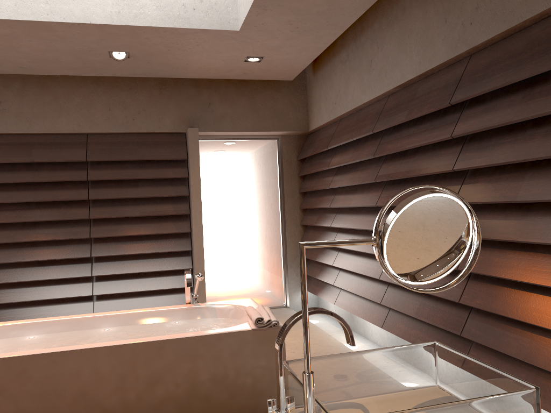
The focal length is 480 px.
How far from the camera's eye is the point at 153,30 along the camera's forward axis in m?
3.48

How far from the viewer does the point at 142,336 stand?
291 centimetres

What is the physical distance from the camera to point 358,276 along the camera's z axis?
4237 mm

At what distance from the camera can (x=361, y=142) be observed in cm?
409

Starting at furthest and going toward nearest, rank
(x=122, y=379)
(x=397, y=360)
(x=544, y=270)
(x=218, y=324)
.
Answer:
(x=218, y=324) → (x=122, y=379) → (x=544, y=270) → (x=397, y=360)

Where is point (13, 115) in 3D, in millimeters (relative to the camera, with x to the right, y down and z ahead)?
(-2522, -879, 4597)

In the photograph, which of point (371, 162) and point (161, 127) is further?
point (161, 127)

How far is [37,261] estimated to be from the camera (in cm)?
465

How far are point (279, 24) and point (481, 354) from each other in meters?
2.56

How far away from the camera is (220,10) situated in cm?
353

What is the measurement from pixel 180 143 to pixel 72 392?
3.06 m

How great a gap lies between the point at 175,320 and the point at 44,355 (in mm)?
1034

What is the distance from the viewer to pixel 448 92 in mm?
2802

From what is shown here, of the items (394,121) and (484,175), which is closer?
(484,175)

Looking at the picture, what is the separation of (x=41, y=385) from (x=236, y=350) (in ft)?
3.22

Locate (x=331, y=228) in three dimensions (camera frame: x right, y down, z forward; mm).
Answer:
(570, 226, 4836)

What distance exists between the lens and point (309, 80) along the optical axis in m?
5.28

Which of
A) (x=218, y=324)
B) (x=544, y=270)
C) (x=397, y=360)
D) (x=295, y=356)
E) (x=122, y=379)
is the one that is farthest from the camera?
(x=295, y=356)

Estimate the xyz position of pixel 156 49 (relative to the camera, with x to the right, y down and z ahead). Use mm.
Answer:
(-970, -1281, 3884)

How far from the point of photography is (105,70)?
440cm

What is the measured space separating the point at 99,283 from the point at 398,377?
414 cm

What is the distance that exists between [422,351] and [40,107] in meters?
4.56
